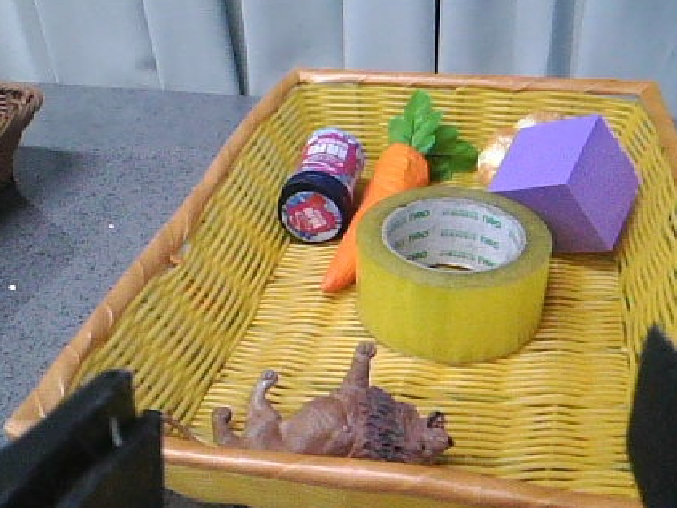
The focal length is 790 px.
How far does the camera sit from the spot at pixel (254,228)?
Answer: 51.0 centimeters
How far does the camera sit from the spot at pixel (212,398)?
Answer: 41.0 centimeters
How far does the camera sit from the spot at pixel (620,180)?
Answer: 46.8 centimeters
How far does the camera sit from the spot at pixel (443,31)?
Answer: 69.8 centimeters
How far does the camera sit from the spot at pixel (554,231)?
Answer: 47.8 centimeters
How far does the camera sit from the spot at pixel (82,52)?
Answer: 80.0 centimeters
